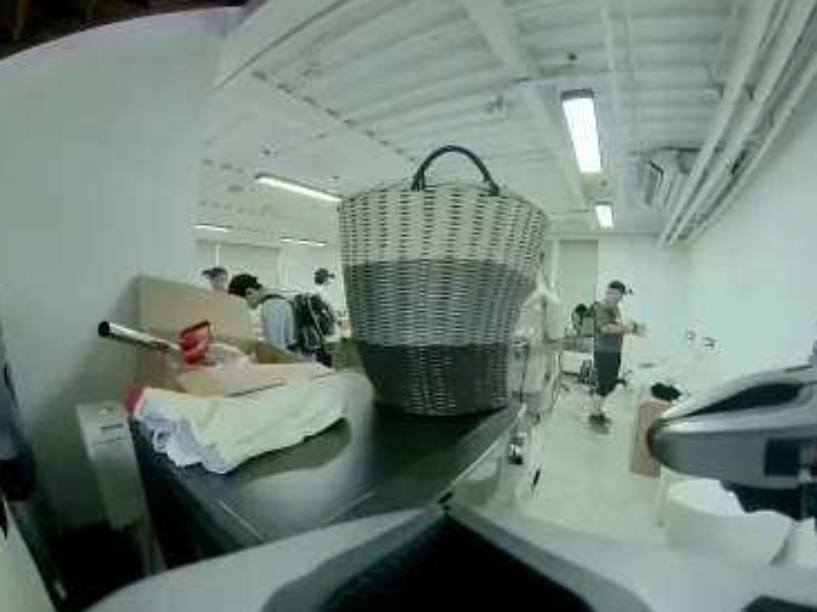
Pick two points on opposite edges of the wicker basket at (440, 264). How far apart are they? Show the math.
Real size ~ 36.9 cm
Edges: (346, 287), (533, 275)
Size in pixels = sqrt((533 - 346)**2 + (287 - 275)**2) = 187 px
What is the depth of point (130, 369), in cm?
107.2
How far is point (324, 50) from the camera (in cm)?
170.4
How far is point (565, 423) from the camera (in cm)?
344.2
